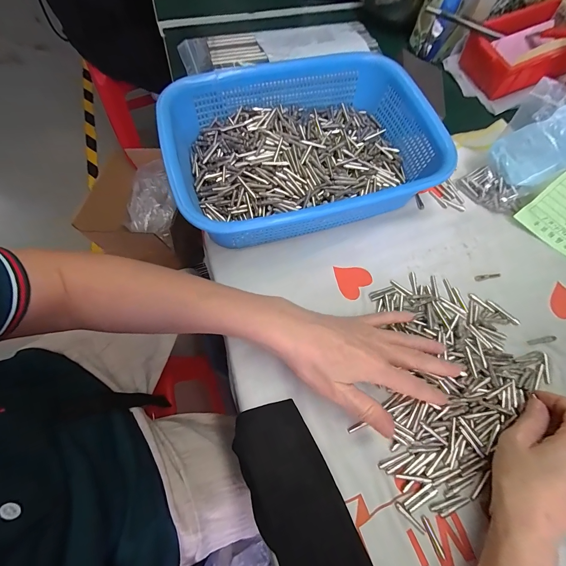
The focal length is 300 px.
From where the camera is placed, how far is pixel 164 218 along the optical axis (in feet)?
2.609

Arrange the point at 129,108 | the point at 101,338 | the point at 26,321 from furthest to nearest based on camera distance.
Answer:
1. the point at 129,108
2. the point at 101,338
3. the point at 26,321

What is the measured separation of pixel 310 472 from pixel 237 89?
0.407 m

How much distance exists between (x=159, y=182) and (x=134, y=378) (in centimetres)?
55.8

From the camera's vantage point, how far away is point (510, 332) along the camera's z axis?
1.010 ft

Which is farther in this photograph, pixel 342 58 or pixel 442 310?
pixel 342 58

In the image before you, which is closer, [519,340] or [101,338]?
[519,340]

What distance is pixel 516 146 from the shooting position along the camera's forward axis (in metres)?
0.329

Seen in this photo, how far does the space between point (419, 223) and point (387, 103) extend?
0.162 meters

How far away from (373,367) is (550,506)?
0.480 feet

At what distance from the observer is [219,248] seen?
330 millimetres

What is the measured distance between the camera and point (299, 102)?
0.383 meters

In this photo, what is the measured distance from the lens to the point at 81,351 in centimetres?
43.5

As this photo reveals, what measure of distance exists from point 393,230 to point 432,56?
33.1 centimetres

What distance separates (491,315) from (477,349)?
0.048 metres

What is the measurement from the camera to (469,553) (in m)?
0.238

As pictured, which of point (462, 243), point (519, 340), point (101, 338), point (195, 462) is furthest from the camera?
point (101, 338)

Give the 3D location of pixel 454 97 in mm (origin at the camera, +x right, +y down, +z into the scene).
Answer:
(268, -289, 464)

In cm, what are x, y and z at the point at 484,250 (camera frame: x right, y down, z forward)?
(23.2, -3.7, 34.4)

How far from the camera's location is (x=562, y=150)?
0.310 meters

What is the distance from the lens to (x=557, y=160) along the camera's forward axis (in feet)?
1.038

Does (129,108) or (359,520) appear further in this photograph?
(129,108)

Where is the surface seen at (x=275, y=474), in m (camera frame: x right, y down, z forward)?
(-0.006, 0.165, 0.256)
